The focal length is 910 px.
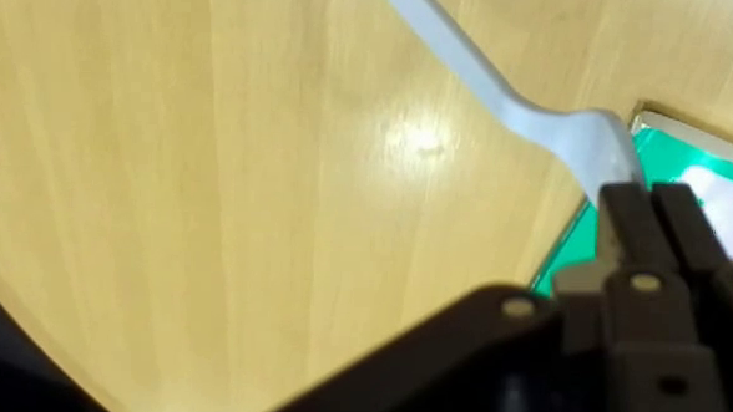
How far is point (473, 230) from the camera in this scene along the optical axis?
0.622m

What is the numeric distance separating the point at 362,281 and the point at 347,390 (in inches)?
23.79

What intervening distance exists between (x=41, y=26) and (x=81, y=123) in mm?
85

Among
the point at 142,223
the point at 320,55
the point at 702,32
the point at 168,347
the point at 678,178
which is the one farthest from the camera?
the point at 168,347

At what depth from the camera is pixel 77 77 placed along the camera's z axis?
0.660 m

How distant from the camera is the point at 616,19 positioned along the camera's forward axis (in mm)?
465

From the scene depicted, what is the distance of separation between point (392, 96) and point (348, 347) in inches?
11.42

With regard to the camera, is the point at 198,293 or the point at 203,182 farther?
the point at 198,293

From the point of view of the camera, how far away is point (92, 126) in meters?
0.692

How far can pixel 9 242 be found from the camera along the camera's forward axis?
0.853 metres

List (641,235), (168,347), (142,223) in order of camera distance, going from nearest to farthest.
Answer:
1. (641,235)
2. (142,223)
3. (168,347)

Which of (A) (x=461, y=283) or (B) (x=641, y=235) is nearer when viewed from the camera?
(B) (x=641, y=235)

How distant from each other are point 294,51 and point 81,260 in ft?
1.190

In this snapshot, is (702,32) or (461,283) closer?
(702,32)

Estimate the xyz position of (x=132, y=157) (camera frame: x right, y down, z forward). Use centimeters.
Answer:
(-17.1, -3.7, 70.2)

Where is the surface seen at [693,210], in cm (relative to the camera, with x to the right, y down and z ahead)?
(5.5, 0.1, 15.0)

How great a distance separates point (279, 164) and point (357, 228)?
7.3 centimetres

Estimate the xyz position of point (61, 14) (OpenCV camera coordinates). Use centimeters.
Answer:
(-19.7, -12.6, 61.9)

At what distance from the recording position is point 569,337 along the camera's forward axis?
123 millimetres

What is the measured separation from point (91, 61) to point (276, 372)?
0.345m

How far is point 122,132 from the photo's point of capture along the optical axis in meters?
0.685

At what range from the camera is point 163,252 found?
0.777 m

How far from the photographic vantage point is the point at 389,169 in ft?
2.003
